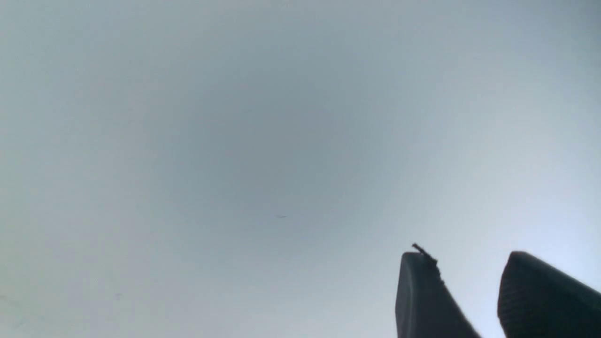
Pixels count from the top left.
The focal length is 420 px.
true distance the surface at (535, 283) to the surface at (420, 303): 33 mm.
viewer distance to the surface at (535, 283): 101 mm.
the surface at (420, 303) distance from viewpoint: 89 mm.
